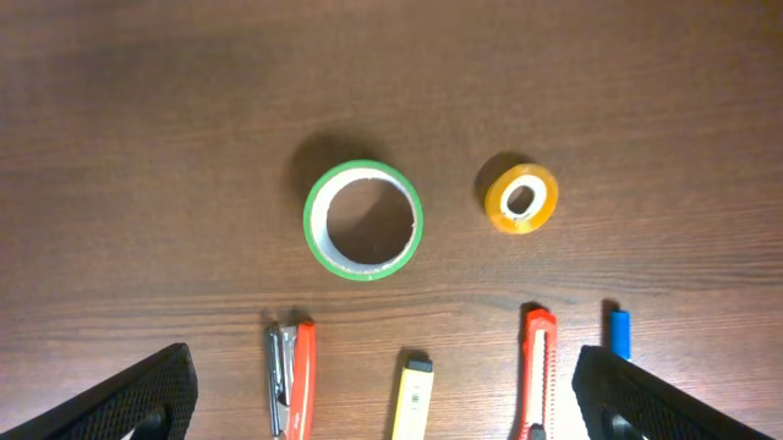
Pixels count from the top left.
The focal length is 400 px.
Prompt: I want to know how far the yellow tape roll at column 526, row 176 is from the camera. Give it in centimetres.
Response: 31.9

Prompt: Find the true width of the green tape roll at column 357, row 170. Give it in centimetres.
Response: 8.8

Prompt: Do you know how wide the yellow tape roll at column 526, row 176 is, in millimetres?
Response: 60

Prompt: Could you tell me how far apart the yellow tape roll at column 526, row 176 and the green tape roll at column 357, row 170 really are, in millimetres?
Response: 136

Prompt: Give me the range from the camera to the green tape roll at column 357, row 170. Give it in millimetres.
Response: 302

